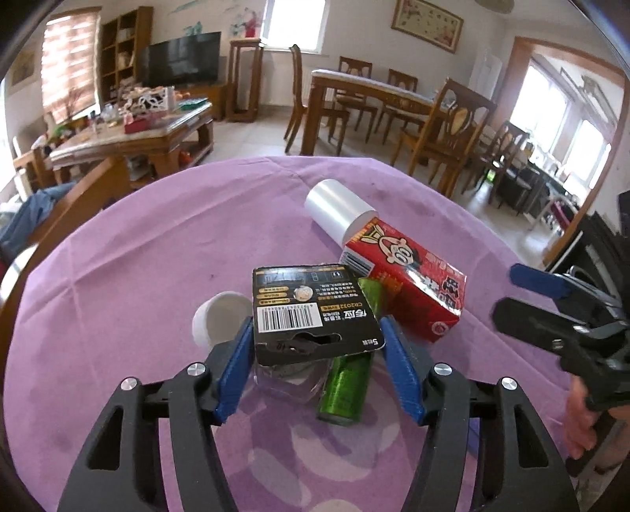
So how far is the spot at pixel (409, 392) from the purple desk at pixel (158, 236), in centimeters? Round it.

22 centimeters

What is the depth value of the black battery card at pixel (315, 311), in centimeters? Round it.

12 centimeters

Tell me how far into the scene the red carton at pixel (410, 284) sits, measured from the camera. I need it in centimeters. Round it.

14 centimeters

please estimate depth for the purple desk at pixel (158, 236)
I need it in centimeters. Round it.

18 centimeters

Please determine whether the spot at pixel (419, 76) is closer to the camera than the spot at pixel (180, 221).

No

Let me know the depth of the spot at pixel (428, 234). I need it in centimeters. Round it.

24 centimeters

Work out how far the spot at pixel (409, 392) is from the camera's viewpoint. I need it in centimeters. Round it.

7 centimeters

